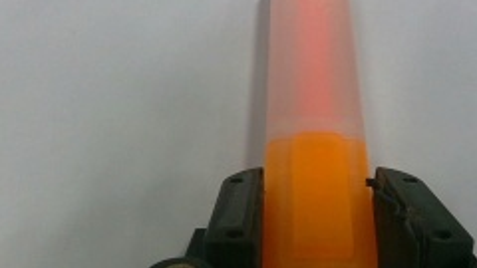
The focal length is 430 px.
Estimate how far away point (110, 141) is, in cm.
12.7
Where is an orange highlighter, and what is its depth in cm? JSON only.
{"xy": [320, 255], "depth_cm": 8.2}
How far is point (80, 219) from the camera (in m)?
0.115
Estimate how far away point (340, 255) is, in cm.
8.2
